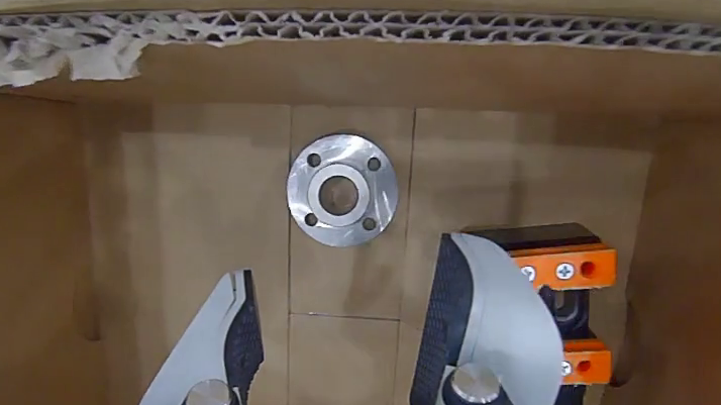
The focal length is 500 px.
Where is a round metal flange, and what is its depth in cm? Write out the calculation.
Pixel: (340, 190)
Edges: (342, 133), (342, 245)
Apparent size = 245 - 133 = 112 px
True size ≈ 5.7 cm
Depth = focal length · true size / apparent size = 500 · 5.7 / 112 = 25.4 cm
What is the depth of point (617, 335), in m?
0.257
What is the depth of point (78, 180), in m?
0.260
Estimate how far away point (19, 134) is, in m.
0.214
